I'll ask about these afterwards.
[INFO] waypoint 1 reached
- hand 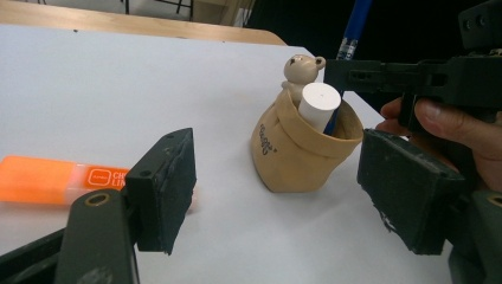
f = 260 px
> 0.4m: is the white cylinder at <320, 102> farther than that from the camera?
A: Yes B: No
B
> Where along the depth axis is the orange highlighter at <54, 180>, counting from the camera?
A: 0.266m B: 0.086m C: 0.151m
C
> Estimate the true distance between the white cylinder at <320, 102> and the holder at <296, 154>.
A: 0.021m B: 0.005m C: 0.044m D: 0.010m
C
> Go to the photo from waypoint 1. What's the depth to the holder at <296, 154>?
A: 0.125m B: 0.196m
B
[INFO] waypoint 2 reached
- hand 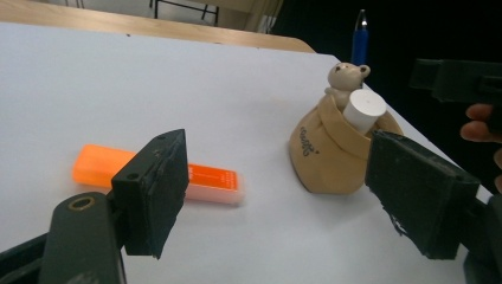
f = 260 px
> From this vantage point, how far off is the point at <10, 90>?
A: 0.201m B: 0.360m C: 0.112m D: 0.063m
A
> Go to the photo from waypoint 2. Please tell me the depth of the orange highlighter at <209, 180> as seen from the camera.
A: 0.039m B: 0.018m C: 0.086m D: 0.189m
D
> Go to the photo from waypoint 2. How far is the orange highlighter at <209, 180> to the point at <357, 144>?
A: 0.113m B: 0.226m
A
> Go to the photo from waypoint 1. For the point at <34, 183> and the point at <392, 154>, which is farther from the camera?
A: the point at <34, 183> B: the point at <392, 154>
A
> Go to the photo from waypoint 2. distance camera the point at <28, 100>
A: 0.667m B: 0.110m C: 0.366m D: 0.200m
D
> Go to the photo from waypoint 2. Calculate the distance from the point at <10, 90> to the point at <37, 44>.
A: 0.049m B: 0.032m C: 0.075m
C
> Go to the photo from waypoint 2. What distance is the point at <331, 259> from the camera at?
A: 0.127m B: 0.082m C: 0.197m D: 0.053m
C
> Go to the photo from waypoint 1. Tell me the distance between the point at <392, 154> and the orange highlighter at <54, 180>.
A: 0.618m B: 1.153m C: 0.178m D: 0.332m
C
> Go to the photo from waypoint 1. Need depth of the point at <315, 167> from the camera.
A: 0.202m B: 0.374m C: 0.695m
A
